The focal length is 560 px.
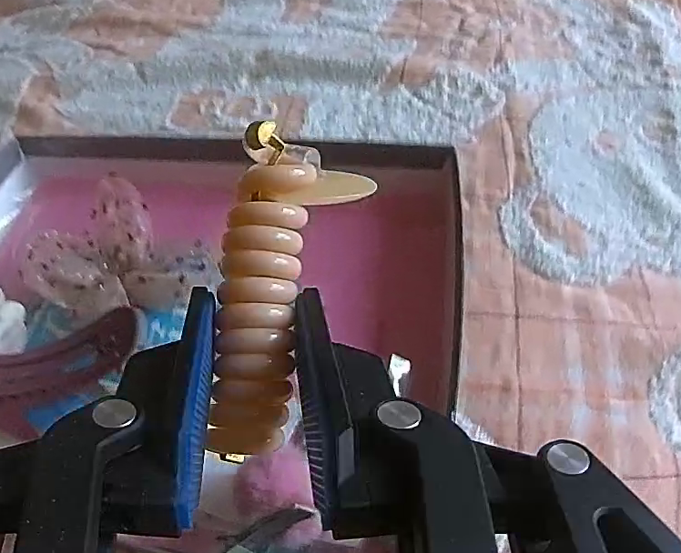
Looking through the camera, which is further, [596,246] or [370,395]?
[596,246]

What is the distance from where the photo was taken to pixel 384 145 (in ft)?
1.013

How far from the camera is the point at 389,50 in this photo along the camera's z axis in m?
0.437

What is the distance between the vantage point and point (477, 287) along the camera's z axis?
0.286 m

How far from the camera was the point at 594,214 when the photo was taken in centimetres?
31.0

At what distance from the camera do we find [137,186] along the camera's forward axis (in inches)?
13.64

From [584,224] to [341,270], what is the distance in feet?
0.475

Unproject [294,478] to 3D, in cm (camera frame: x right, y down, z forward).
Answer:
(-1.4, 7.1, 18.6)

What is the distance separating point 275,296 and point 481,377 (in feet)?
0.524

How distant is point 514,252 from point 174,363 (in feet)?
0.790

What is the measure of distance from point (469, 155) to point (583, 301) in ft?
0.416

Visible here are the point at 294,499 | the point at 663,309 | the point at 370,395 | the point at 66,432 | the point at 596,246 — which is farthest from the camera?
the point at 596,246

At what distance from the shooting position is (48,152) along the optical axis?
348 mm

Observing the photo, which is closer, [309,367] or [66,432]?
[66,432]

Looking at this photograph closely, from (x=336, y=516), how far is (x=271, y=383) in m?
0.050

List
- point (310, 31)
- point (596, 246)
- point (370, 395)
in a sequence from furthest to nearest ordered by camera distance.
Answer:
point (310, 31), point (596, 246), point (370, 395)

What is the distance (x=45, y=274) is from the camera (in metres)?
0.259

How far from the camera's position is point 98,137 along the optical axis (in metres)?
0.336

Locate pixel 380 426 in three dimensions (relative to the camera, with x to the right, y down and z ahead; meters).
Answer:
(0.006, 0.022, 0.081)

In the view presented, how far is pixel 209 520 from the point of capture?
0.200 metres

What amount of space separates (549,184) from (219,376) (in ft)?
0.891

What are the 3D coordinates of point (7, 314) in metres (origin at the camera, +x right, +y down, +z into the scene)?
(-0.162, 0.025, 0.242)

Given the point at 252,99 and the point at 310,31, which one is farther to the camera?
the point at 310,31
